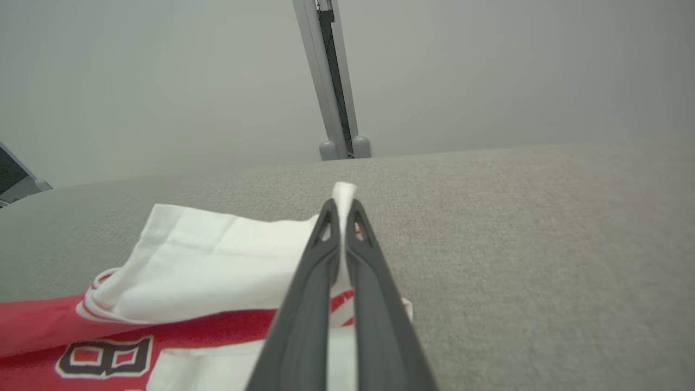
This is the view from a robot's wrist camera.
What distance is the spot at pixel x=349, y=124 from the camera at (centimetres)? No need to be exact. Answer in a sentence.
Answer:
From the viewpoint of this photo, the spot at pixel x=349, y=124 is 58 centimetres away.
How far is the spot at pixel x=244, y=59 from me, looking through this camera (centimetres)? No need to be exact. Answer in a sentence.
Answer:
Along the camera's viewing axis, the spot at pixel x=244, y=59 is 51 centimetres out.
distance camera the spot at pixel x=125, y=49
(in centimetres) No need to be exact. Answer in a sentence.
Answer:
The spot at pixel x=125, y=49 lies at roughly 51 centimetres from the camera.
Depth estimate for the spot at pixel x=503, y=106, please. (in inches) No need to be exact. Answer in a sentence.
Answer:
The camera is separated from the spot at pixel x=503, y=106 by 20 inches.
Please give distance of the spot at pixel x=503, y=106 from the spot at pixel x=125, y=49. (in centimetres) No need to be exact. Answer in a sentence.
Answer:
A straight line from the spot at pixel x=503, y=106 to the spot at pixel x=125, y=49 would be 75 centimetres long.
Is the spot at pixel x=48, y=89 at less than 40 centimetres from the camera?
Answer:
No.
